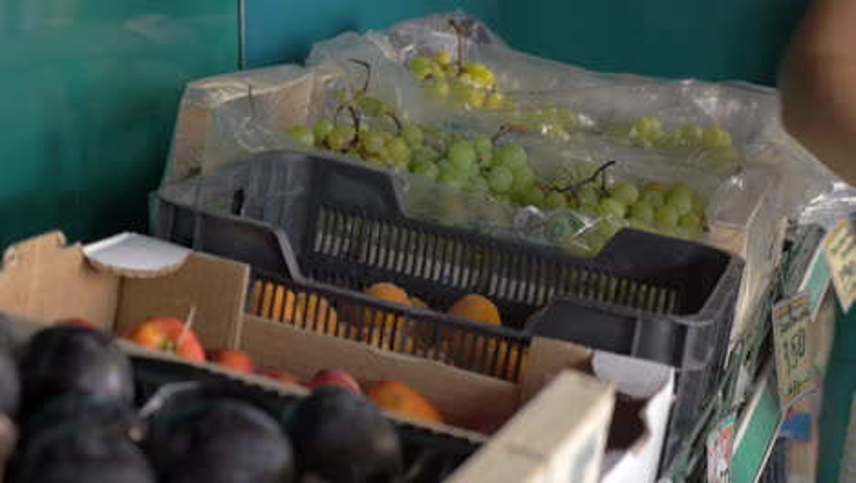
What's the distance to the black plastic crate at pixel 460,262 from the camera position? In metres, please.

About 1.38 m from the camera.

The length of the dark purple plum at pixel 75,366 is what? In metres, please.

Somewhere around 0.06 m.

how far away is the dark purple plum at pixel 75,366 from the camera in this shot
In metres, please.

About 0.94 m from the camera.

